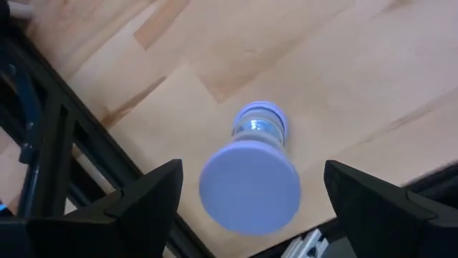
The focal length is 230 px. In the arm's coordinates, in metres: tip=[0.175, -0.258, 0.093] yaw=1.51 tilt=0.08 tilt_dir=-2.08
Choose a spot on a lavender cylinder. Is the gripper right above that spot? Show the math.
Lavender cylinder: at (252, 175)
Where the gripper would land: (252, 171)
Error right in the image ≈ 0.000 m
Error up in the image ≈ 0.005 m
Image right, in the arm's axes = (cos(yaw), sin(yaw)) = (cos(1.51), sin(1.51)) = (0.061, 0.998)
Image up, in the arm's axes = (-sin(yaw), cos(yaw)) = (-0.998, 0.061)
Move = error right * image right + error up * image up = 0.000 * (0.061, 0.998) + 0.005 * (-0.998, 0.061) = (-0.005, 0.000) m
New position = tip + move = (0.175, -0.258) + (-0.005, 0.000) = (0.170, -0.258) m
Length of the move = sqrt((-0.005)^2 + 0.000^2) = 0.005 m
Lined up (within 0.02 m)? 0.005 < 0.02, so yes
